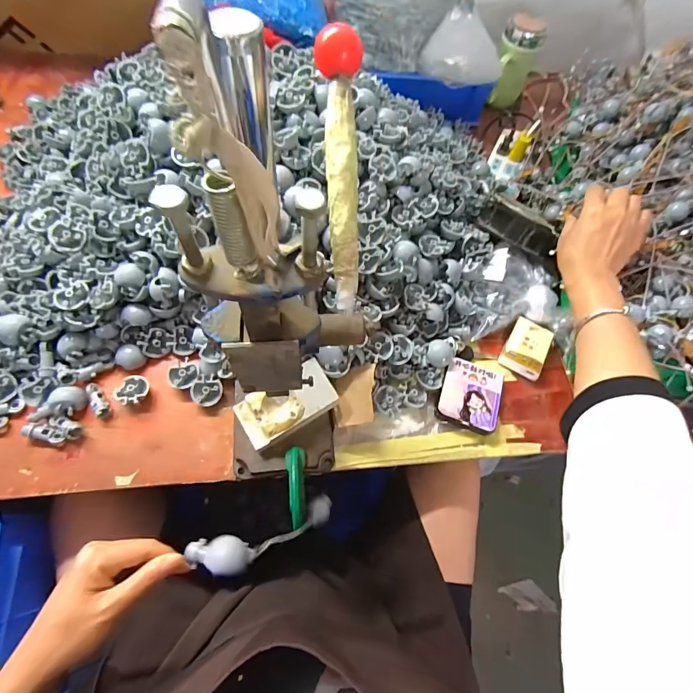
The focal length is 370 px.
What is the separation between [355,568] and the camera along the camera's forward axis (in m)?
0.528

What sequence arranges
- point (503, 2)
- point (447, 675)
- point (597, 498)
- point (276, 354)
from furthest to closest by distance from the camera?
point (503, 2) → point (447, 675) → point (597, 498) → point (276, 354)

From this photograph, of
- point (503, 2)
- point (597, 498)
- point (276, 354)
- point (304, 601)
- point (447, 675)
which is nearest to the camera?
point (276, 354)

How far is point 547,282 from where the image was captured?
0.550 m

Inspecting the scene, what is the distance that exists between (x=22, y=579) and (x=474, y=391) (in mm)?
597

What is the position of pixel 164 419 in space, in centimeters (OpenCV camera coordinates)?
(-22.5, 9.1, 46.0)

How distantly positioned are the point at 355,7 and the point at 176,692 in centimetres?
96.2

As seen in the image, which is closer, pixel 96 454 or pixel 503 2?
pixel 96 454

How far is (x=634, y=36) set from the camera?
0.869 m

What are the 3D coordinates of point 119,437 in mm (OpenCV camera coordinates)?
(-273, 110, 447)

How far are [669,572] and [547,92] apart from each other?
97.9 centimetres

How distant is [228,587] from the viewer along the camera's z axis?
52.1 cm

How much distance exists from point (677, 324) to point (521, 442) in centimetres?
23.1

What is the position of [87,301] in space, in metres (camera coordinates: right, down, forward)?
(-0.309, -0.054, 0.442)

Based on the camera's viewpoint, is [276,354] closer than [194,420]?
Yes

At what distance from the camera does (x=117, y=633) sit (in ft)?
1.395

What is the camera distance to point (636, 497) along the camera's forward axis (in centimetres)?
28.6

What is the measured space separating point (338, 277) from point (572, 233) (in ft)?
1.062

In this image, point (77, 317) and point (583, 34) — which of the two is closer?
point (77, 317)

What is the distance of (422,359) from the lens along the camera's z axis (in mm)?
490

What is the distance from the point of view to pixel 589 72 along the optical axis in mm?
708

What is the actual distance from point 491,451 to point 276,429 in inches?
10.79

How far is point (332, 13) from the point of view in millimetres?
727
